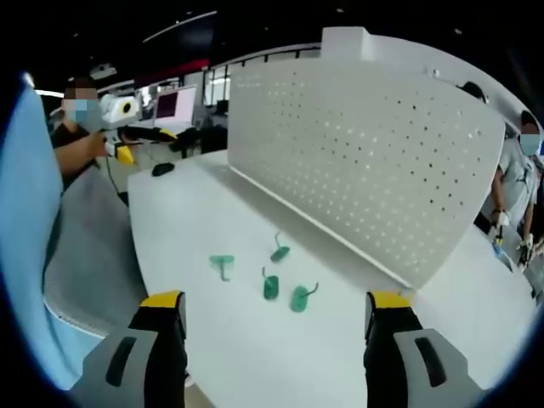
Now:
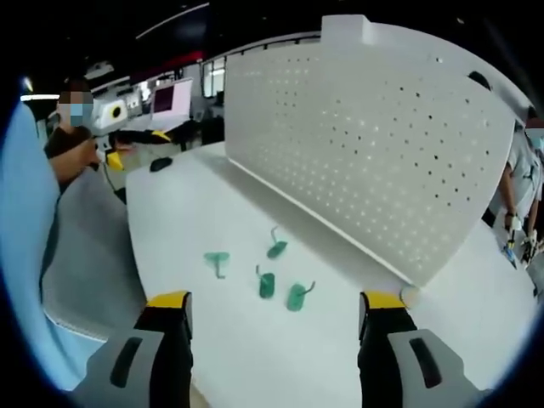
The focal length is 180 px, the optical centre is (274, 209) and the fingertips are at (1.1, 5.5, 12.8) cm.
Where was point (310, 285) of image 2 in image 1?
[313, 286]
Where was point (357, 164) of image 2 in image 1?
[357, 173]
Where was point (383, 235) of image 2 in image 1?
[381, 241]
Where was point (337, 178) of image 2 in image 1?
[338, 186]
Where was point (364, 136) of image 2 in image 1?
[363, 147]
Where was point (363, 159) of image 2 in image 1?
[362, 168]
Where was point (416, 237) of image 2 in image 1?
[412, 242]
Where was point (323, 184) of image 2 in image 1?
[324, 193]
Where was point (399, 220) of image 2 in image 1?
[396, 226]
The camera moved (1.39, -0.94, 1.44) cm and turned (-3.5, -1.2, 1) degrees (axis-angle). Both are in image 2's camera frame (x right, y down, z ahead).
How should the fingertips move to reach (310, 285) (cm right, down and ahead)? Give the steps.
Match in image 1: (313, 286)
Lens distortion: too large to triangulate
Depth by eye ≈ 27.3 cm
Right of the camera ≈ 5.8 cm
Down from the camera ≈ 12.3 cm
Offset = (right, down, depth) - fingertips = (5.8, 12.3, 27.3) - (1.1, 5.5, 12.8) = (4.7, 6.8, 14.5) cm
Is that point where the fingertips would close? no
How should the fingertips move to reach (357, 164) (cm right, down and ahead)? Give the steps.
Match in image 1: (357, 173)
Lens distortion: small
Corrected for the turn = (357, 173) rotated by (3.5, 1.2, -1) degrees = (362, 159)
Parallax in x = 362 - 357 = 5 px, too small to triangulate
Depth by eye ≈ 28.1 cm
Right of the camera ≈ 14.2 cm
Down from the camera ≈ -7.9 cm
Offset = (right, down, depth) - fingertips = (14.2, -7.9, 28.1) - (1.1, 5.5, 12.8) = (13.1, -13.4, 15.3) cm
Is that point where the fingertips would close? no
